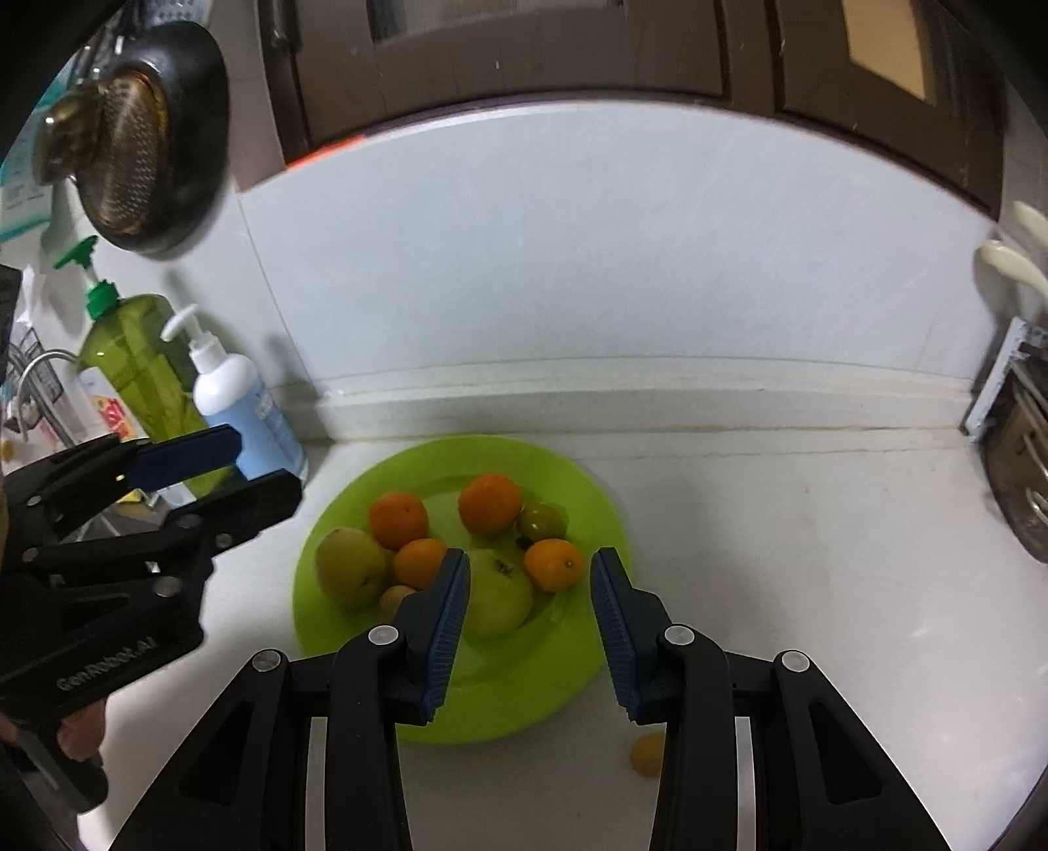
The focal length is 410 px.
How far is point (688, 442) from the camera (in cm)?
31.3
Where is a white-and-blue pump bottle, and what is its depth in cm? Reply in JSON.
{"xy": [240, 400], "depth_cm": 24.3}
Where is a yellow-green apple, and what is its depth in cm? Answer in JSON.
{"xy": [351, 567], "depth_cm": 21.2}
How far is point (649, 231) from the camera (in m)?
0.226
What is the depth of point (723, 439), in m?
0.311
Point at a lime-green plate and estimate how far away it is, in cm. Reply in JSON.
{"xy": [577, 485], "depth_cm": 27.1}
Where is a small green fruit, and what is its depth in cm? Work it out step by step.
Position in the image: (542, 521)
Edge pixels: (516, 522), (567, 522)
Size in the image = 567 − 516 = 51 px
Actual size ≈ 3.2 cm
Depth = focal length × actual size / size in the image = 410 × 3.2 / 51 = 25.7 cm
